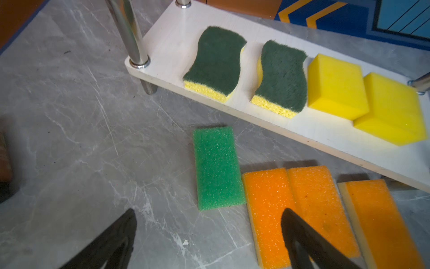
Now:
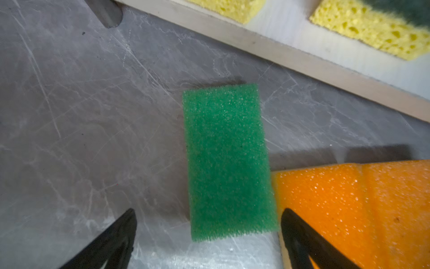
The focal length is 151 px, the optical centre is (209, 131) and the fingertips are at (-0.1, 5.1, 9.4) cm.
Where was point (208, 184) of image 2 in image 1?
[207, 178]
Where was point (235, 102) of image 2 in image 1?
[221, 136]
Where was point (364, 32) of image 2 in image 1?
[270, 108]
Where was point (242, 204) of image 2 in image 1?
[226, 189]
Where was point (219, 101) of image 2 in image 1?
[212, 135]
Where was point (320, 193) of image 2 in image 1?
[267, 183]
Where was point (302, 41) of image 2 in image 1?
[248, 110]
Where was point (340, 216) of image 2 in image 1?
[277, 195]
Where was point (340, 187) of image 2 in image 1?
[276, 180]
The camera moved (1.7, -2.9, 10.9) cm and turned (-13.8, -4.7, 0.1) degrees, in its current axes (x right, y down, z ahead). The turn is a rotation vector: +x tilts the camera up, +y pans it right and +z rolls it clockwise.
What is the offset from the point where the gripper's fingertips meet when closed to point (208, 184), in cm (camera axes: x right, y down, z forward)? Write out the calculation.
In image 1: (207, 178)
Lens distortion: small
Corrected for the turn = (207, 178) rotated by (13.8, 4.7, -0.1) degrees = (219, 140)
Disparity in y = 140 − 184 = -44 px
Pixels from centre = 140 − 131 = 9 px
Depth = (focal length × move down − pixels from centre × move ahead) ÷ disparity = (151 × (-2.9) − 9 × 10.9) ÷ (-44) = (-437.9 − 98.1) ÷ (-44) = -536 ÷ (-44) = 12.2 cm
Right of the camera ≈ -0.1 cm
Down from the camera ≈ 4.0 cm
From the fingertips = (right, down, depth) − fingertips = (-0.1, 4.0, 12.2) − (-0.1, 5.1, 9.4) = (0.0, -1.1, 2.8) cm
Is that point where the fingertips would close? no
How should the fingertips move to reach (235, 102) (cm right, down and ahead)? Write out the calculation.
In image 1: (221, 136)
Lens distortion: small
Corrected for the turn = (221, 136) rotated by (13.8, 4.7, -0.1) degrees = (234, 99)
Disparity in y = 99 − 102 = -3 px, too small to triangulate
Depth ≈ 13.0 cm
Right of the camera ≈ 2.2 cm
Down from the camera ≈ -2.3 cm
From the fingertips = (right, down, depth) − fingertips = (2.2, -2.3, 13.0) − (-0.1, 5.1, 9.4) = (2.3, -7.4, 3.6) cm
Is that point where the fingertips would close? no
